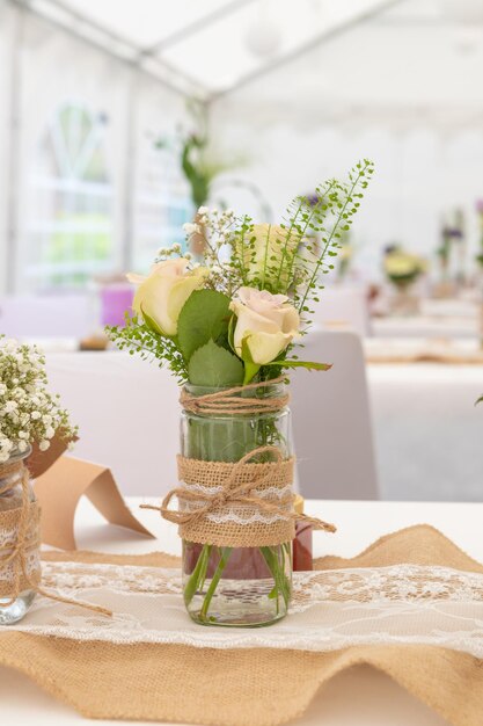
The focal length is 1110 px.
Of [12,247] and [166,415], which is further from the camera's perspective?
[12,247]

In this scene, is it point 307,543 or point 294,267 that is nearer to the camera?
point 294,267

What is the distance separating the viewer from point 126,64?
8.84 m

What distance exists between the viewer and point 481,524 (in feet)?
3.98

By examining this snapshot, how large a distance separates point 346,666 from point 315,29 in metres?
10.7

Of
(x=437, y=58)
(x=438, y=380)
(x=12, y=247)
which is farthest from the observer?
(x=437, y=58)

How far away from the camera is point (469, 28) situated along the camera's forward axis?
954 cm

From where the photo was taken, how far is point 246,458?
81 centimetres

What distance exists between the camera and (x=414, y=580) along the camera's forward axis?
93 centimetres

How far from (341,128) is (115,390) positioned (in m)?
10.0

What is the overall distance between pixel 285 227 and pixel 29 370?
0.22m

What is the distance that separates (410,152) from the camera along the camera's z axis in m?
11.4

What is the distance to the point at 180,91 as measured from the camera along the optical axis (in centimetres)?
1020

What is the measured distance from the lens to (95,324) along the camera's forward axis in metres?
2.86

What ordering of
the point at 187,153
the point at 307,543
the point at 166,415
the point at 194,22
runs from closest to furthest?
the point at 307,543, the point at 166,415, the point at 187,153, the point at 194,22

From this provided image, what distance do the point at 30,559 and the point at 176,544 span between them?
33cm

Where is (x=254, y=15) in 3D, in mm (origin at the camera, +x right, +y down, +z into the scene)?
(110, -2984, 9586)

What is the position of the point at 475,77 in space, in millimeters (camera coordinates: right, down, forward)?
(2331, -2844, 11102)

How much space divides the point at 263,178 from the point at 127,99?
3.03 meters

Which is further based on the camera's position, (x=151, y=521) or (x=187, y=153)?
(x=187, y=153)

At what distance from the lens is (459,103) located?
11.2 m

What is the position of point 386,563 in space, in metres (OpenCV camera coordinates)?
(0.13, 0.18, 1.00)

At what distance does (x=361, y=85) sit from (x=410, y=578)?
10723 mm
